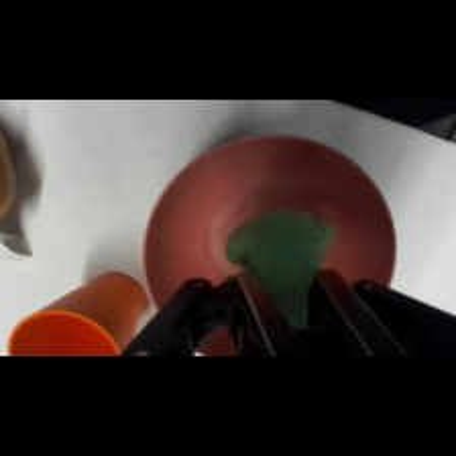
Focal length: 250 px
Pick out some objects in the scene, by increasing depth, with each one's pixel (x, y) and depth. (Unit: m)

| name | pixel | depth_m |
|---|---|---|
| orange cup | [98, 318] | 0.168 |
| brown object | [7, 174] | 0.186 |
| red bowl | [190, 226] | 0.206 |

